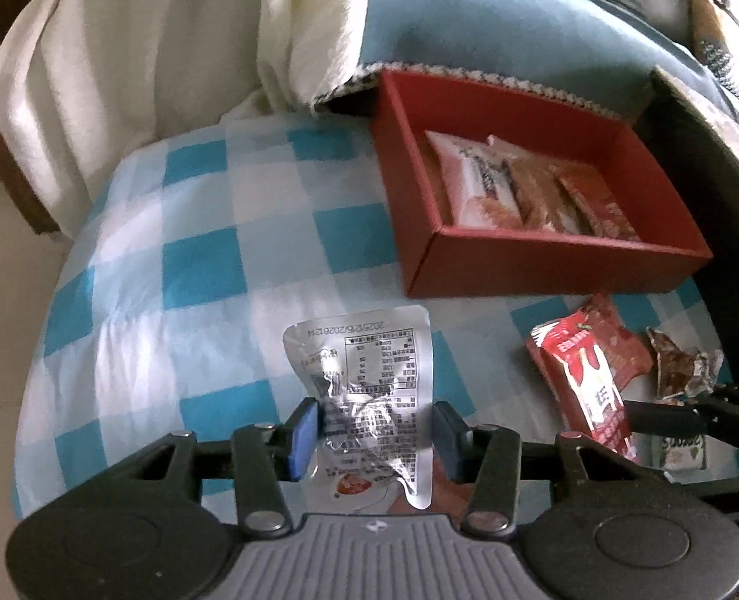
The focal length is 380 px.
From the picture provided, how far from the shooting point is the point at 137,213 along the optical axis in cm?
24.1

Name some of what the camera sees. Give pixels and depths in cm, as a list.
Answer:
- silver foil snack pouch [368,374]: 15.2 cm
- blue cushion [475,32]: 25.9 cm
- blue-and-white checked cloth [195,272]: 22.7 cm
- open red box [552,269]: 23.4 cm

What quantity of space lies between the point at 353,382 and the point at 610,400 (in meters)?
0.137

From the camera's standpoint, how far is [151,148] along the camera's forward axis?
28.7cm

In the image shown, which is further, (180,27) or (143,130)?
(143,130)

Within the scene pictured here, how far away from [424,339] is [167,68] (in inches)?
12.07

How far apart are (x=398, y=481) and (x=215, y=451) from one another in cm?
7.9

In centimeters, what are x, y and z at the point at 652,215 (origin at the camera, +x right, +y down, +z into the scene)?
(29.1, -9.2, 30.7)

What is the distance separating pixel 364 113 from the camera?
336mm

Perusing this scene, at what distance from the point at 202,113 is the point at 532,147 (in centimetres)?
33.1

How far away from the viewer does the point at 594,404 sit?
16.0 cm

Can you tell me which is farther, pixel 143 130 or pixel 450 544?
pixel 143 130

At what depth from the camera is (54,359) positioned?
186 mm

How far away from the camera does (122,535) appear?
0.045 meters

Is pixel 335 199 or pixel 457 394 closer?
pixel 457 394

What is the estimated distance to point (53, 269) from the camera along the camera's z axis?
0.472 m

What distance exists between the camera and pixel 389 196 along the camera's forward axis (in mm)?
280

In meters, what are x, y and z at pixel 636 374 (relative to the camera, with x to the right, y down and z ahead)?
(0.200, 0.053, 0.229)
